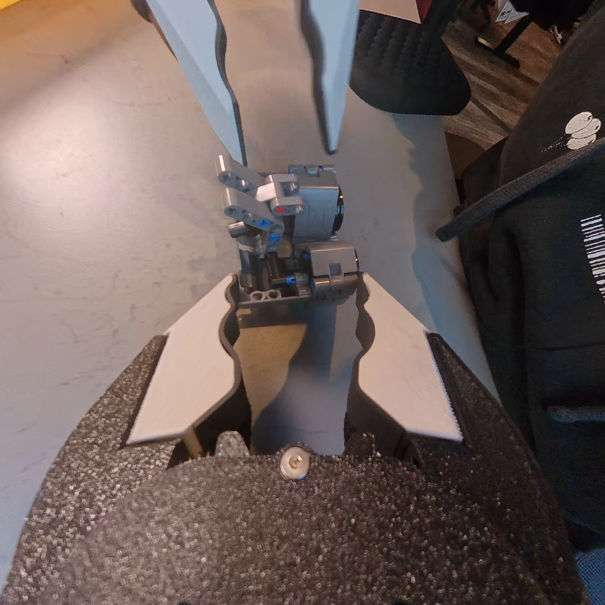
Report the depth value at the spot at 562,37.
Approximately 3.02 m.
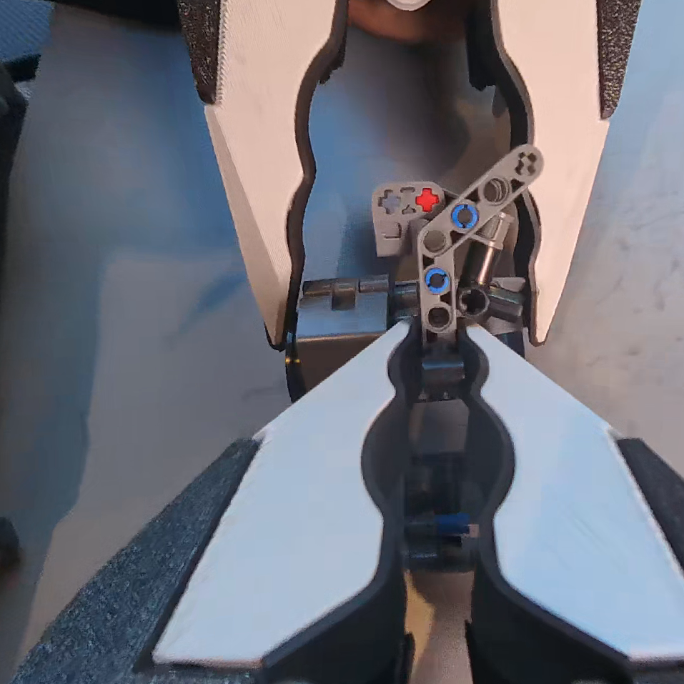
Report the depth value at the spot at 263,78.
Approximately 0.14 m.
